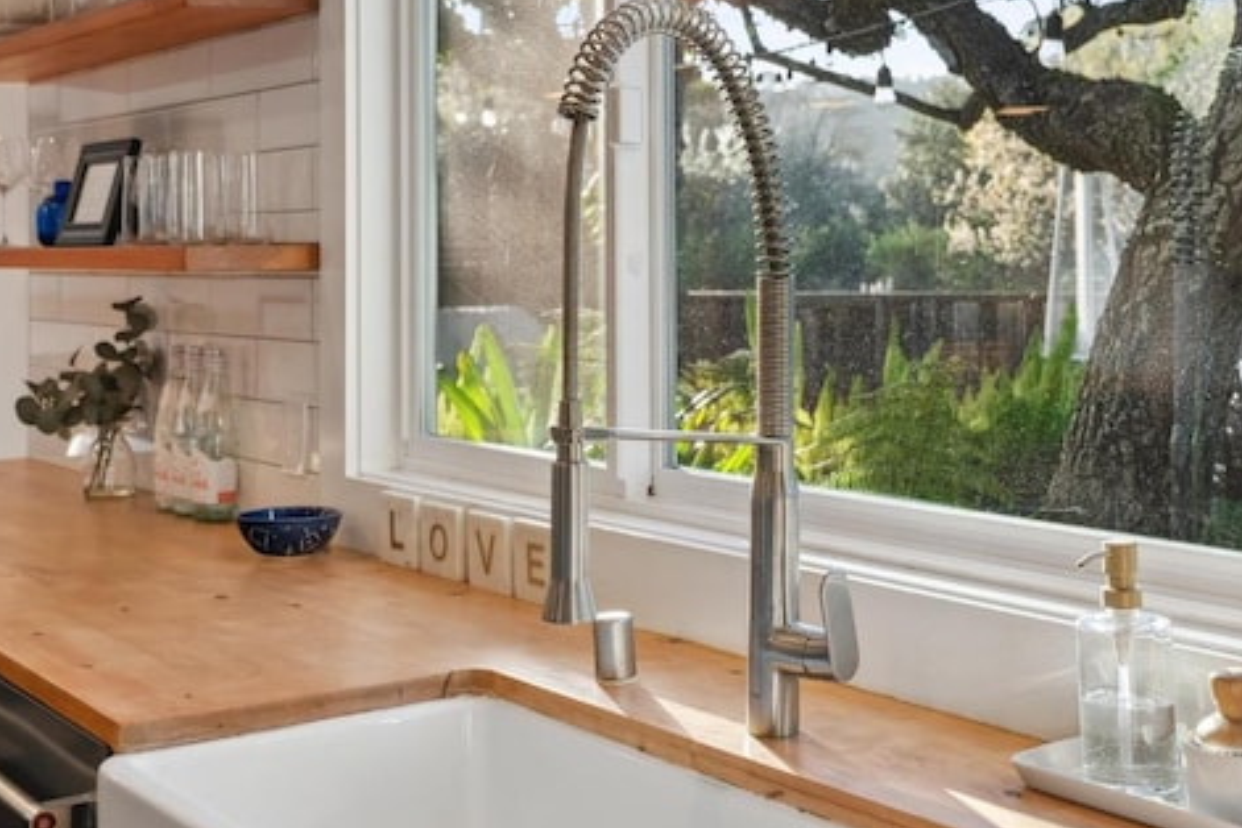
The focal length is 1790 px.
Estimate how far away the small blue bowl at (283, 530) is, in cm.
254.9
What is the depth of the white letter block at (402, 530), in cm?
253.5
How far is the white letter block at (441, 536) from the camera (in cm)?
243.8
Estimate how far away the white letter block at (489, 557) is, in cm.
234.8
